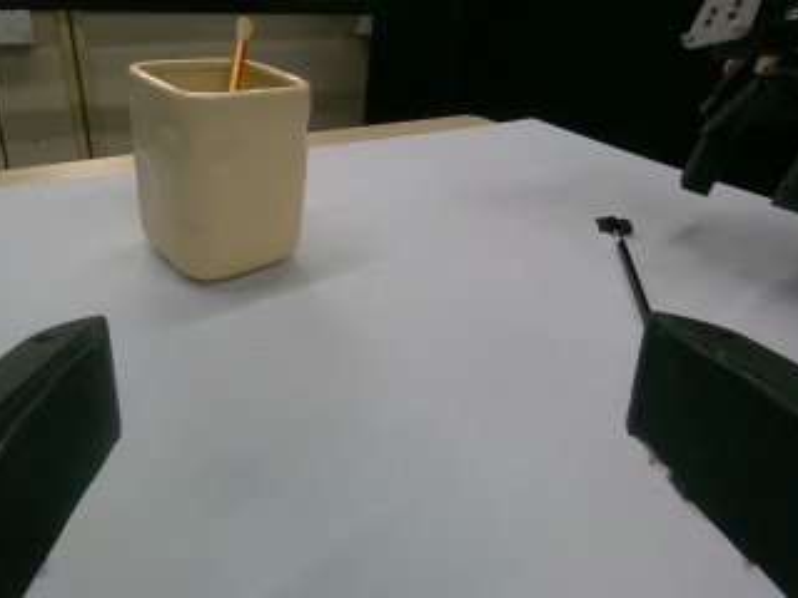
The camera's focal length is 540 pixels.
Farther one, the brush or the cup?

The brush.

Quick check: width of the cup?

9.9 centimeters.

